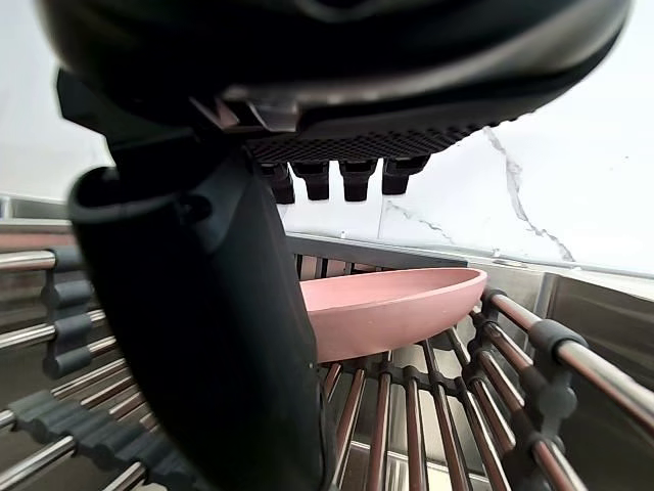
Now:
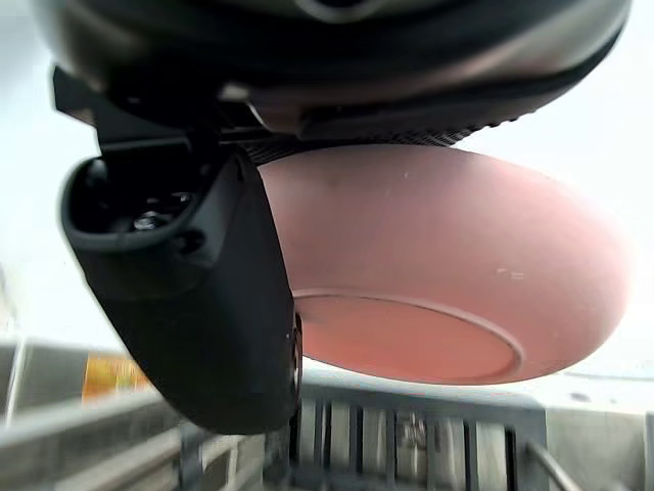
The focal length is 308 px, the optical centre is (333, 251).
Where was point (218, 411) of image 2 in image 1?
on the gripper
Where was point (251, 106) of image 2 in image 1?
on the gripper
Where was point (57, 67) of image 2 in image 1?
on the gripper
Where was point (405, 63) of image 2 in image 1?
on the gripper
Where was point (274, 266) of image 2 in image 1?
on the gripper
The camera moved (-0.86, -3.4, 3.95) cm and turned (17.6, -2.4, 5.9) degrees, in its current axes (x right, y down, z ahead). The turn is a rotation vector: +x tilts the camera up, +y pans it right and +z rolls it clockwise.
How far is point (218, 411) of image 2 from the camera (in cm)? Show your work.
Match in image 1: it moves with the camera, so can't triangulate
Depth by eye ≈ 6.8 cm
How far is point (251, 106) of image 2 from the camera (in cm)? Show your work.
Match in image 1: it moves with the camera, so can't triangulate
Depth by eye ≈ 5.0 cm
